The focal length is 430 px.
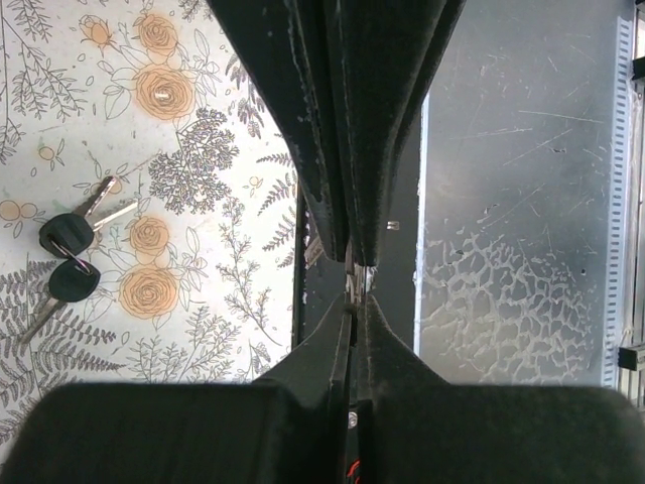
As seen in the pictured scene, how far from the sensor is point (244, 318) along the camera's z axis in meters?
0.36

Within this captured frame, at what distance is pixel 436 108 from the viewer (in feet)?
1.43

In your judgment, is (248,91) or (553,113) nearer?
(248,91)

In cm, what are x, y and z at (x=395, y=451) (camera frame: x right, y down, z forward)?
(0.5, 1.6, 3.2)

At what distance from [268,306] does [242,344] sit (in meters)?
0.04

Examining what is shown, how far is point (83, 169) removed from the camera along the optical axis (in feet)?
1.02

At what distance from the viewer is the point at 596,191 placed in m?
0.56

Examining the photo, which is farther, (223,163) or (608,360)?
(608,360)

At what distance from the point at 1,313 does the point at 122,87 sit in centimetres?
16.9

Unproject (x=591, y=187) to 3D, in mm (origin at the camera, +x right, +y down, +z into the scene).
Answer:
(366, -75, 557)

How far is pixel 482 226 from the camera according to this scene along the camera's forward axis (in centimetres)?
46.8

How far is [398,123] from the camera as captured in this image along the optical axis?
0.240 feet

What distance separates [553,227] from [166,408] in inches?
22.73

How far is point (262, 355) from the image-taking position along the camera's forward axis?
0.37 meters

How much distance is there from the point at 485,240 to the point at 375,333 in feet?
1.33

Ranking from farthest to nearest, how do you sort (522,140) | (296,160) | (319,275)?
1. (522,140)
2. (319,275)
3. (296,160)

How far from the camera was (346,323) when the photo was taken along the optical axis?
11.3 centimetres

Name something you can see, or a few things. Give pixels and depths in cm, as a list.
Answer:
- keys (69, 257): 29.9 cm
